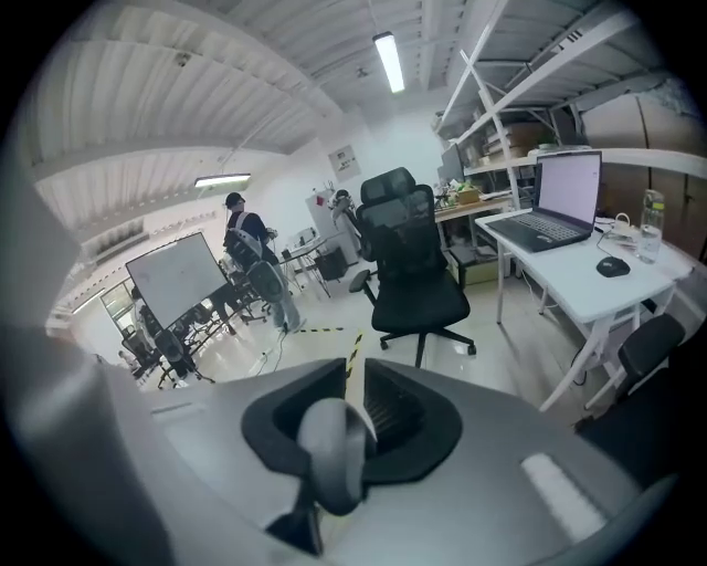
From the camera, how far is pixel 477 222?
75.1 centimetres

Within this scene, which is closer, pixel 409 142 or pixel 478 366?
pixel 478 366

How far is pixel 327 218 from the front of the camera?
3.014 metres

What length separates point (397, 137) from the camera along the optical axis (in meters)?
2.387

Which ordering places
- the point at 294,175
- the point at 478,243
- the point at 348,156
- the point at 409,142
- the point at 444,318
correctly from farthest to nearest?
the point at 294,175 > the point at 348,156 > the point at 409,142 > the point at 478,243 > the point at 444,318

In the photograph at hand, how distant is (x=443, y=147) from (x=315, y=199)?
8.147ft

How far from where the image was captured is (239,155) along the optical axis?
2515mm

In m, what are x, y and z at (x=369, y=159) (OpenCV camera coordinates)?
(0.235, -2.179, 2.672)

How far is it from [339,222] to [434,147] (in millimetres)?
2206

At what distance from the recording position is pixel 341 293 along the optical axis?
242.2cm

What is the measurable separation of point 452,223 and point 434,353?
89.55 inches

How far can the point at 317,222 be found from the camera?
10.066 ft

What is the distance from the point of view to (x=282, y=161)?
10.381ft

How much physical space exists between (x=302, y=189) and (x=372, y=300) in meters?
3.323

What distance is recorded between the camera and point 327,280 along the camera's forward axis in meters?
3.088

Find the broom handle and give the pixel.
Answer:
(328, 449)

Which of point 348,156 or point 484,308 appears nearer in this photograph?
point 484,308

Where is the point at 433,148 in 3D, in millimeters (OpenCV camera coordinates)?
(1339, -2267, 2319)
